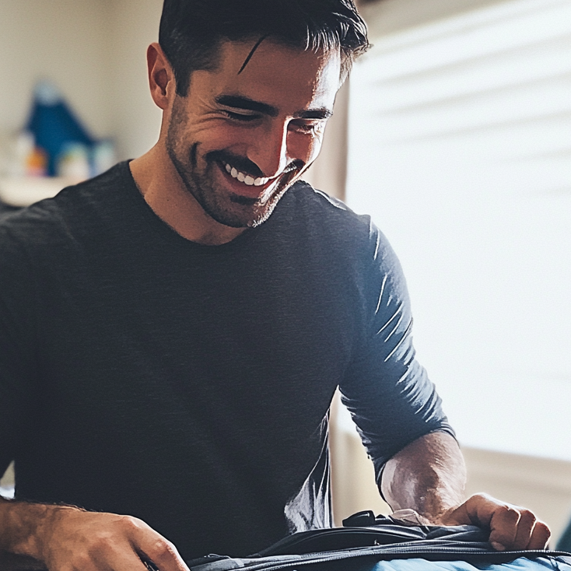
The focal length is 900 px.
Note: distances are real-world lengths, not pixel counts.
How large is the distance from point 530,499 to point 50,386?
1.82 meters

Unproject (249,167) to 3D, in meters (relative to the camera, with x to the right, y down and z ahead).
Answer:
(-0.03, -0.11, 0.83)

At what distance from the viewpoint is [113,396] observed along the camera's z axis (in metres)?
0.83

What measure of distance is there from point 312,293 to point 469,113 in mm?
1652

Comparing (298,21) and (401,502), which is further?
(401,502)

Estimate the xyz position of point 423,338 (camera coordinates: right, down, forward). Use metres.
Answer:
(0.41, 0.16, 2.64)

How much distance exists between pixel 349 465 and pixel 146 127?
1.62 meters

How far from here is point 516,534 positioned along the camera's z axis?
2.60 feet

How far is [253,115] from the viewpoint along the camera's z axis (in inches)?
32.3

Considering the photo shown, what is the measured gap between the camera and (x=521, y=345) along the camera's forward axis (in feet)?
7.80

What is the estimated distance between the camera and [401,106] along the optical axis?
2.65 m

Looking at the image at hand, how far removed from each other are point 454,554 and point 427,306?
1.88m

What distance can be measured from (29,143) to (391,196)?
1.53 metres

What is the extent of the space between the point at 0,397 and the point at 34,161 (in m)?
2.81

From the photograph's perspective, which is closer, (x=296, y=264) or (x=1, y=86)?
(x=296, y=264)

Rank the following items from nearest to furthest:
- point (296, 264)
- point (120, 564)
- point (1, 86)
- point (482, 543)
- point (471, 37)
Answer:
point (120, 564) → point (482, 543) → point (296, 264) → point (471, 37) → point (1, 86)

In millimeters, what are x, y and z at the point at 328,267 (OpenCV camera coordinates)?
(48, -19, 986)

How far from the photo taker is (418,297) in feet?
8.63

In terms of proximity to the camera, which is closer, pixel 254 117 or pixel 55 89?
pixel 254 117

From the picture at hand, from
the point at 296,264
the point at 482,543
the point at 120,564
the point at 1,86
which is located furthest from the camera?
the point at 1,86

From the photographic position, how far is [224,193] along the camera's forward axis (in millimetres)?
842

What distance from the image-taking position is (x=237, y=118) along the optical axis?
0.82 meters

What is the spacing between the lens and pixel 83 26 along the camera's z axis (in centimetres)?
366
